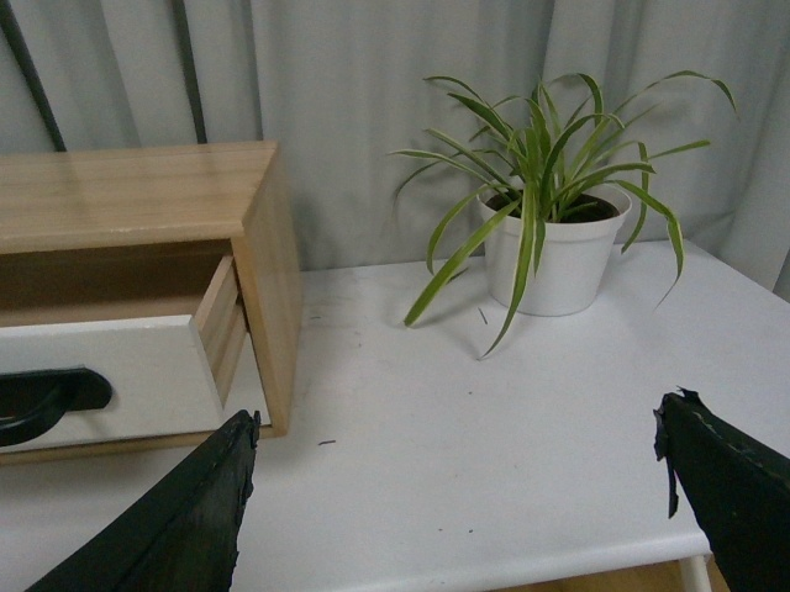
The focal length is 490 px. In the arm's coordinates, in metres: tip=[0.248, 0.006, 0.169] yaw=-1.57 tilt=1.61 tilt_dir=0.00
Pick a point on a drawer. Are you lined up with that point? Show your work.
Drawer: pixel (124, 376)
Where the gripper would land if it went straight down: below the image
Error right in the image ≈ -0.166 m
Error up in the image ≈ 0.146 m
Image right, in the arm's axes = (cos(yaw), sin(yaw)) = (cos(-1.57), sin(-1.57)) = (0.001, -1.000)
Image up, in the arm's axes = (-sin(yaw), cos(yaw)) = (1.000, 0.001)
Move = error right · image right + error up · image up = -0.166 · (0.001, -1.000) + 0.146 · (1.000, 0.001) = (0.146, 0.166) m
Goal = tip + move = (0.248, 0.006) + (0.146, 0.166) = (0.394, 0.172) m
Length of the move = √(0.146² + 0.166²) = 0.221 m
Lined up (within 0.02 m)? 0.221 ≥ 0.02, so no
